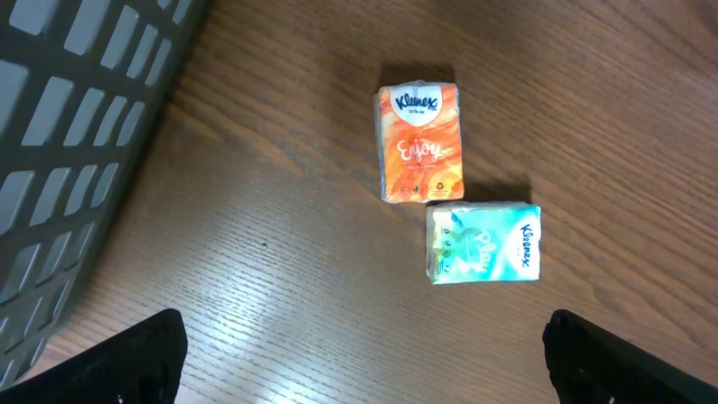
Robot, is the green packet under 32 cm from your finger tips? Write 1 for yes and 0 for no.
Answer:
1
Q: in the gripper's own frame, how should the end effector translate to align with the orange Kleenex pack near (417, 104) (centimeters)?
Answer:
3.6 cm to the right / 2.7 cm up
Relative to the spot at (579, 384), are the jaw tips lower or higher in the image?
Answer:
higher
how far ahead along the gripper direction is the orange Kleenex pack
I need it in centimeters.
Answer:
approx. 16.2 cm
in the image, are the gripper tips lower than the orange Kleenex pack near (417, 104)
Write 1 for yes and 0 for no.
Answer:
1
